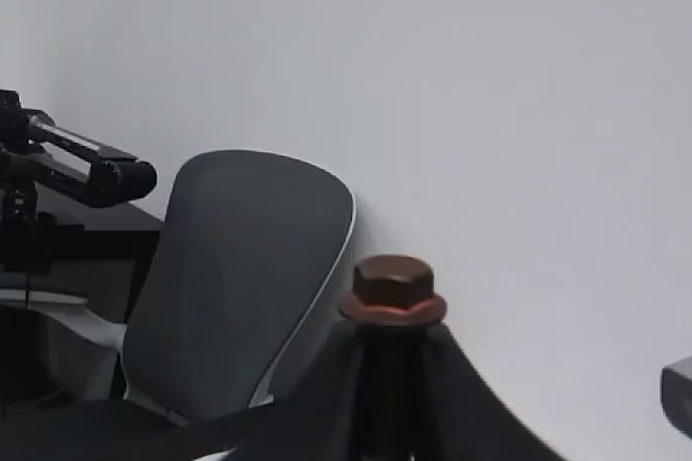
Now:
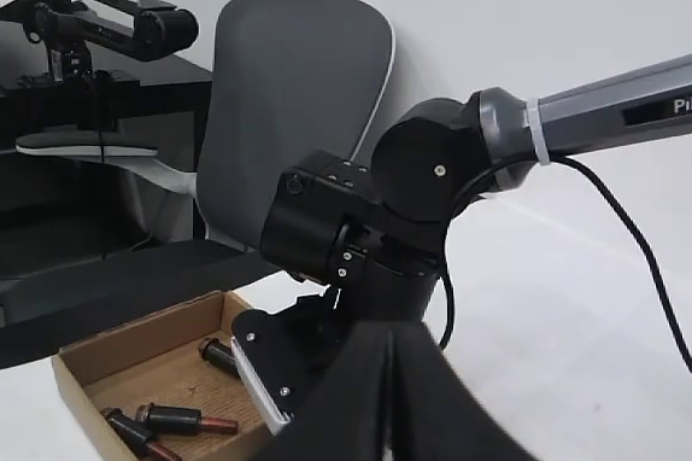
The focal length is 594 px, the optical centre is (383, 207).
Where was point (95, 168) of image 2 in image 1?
[15, 313]
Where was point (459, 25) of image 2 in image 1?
[418, 203]
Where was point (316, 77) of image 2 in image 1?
[271, 239]
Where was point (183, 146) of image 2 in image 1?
[117, 296]
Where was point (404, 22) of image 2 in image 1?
[365, 193]
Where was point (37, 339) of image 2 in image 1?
out of view
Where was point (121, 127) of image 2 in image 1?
[53, 271]
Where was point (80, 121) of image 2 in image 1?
[10, 262]
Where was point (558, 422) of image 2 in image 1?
out of view
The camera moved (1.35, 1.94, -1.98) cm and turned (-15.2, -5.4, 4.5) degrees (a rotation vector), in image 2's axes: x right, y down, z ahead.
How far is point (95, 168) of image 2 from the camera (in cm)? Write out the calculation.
In image 1: (15, 313)
Lens distortion: small
With the camera's turn undone = (15, 313) rotated by (15.2, 5.4, -4.5) degrees = (97, 177)
Shift in y = 177 - 168 = 9 px, too small to triangulate
Depth by eye ≈ 218.0 cm
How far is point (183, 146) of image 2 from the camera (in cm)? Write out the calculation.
In image 1: (117, 296)
Lens distortion: small
With the camera's turn undone = (117, 296) rotated by (15.2, 5.4, -4.5) degrees = (185, 155)
Shift in y = 155 - 146 = 9 px, too small to triangulate
Depth by eye ≈ 146.5 cm
